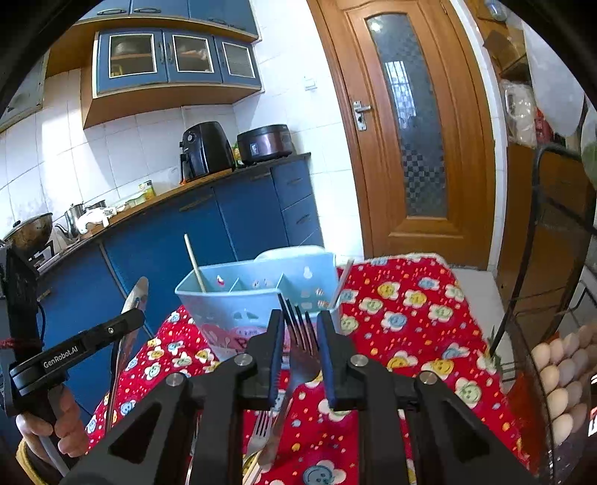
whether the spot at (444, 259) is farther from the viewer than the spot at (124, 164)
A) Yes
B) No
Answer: A)
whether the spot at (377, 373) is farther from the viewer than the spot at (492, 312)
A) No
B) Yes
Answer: A)
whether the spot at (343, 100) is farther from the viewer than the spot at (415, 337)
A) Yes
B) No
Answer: A)
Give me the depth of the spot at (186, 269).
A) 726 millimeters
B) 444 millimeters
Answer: A)
